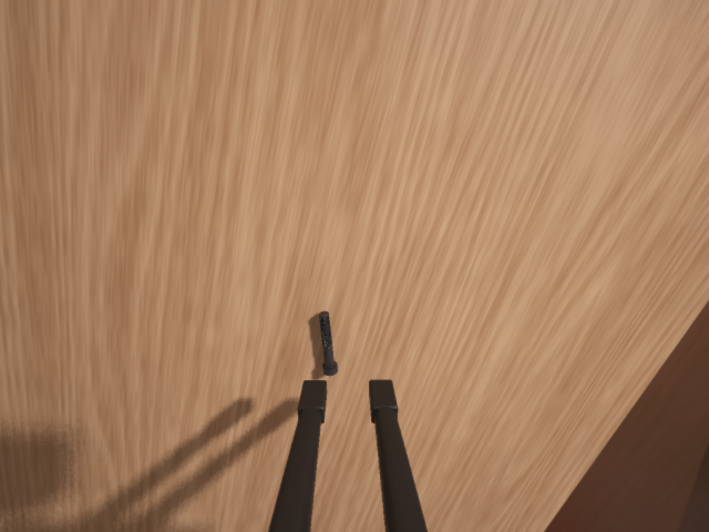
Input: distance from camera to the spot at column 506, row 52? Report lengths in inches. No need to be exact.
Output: about 5 inches
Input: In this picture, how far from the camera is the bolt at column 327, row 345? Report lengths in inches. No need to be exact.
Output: about 6 inches
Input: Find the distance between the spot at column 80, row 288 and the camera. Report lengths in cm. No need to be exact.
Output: about 15 centimeters
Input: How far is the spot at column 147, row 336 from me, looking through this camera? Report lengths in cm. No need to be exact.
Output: about 16 centimeters
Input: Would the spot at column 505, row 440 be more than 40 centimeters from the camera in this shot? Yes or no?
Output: no
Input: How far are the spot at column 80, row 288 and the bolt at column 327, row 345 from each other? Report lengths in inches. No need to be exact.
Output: about 4 inches
